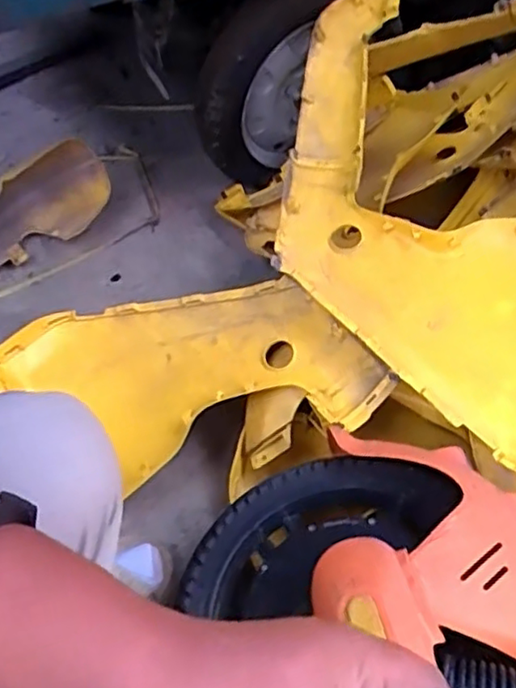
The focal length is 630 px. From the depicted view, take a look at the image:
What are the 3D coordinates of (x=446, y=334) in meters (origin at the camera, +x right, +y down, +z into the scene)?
(0.251, -0.013, 0.835)

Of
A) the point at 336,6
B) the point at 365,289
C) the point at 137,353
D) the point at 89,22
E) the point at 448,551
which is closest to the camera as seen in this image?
the point at 448,551

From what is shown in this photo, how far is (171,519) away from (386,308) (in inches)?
16.89

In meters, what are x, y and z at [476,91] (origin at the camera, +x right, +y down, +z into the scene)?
(0.421, -0.487, 1.192)

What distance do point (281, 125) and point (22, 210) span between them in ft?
1.823

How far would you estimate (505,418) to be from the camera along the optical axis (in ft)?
2.535

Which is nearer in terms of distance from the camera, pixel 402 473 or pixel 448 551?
pixel 448 551

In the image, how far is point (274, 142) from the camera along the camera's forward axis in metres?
1.352

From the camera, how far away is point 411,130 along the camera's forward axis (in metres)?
1.316

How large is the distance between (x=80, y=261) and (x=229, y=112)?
399 millimetres

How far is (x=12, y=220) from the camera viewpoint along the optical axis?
3.853 feet

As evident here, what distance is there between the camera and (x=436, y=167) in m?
1.116

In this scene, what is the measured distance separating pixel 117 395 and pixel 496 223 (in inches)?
23.07

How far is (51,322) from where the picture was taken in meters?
1.000

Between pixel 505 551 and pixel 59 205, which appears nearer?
pixel 505 551

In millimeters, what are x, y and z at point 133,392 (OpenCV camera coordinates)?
(-182, 70, 927)

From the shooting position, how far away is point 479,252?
33.49 inches

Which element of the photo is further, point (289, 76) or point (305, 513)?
point (289, 76)

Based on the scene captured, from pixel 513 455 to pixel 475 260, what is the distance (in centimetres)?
27.0

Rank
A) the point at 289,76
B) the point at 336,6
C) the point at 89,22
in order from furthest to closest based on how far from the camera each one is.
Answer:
the point at 89,22 → the point at 289,76 → the point at 336,6

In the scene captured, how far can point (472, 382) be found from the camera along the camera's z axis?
0.803 m

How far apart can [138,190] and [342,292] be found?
24.82 inches

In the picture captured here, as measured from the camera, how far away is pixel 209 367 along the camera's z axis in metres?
0.915
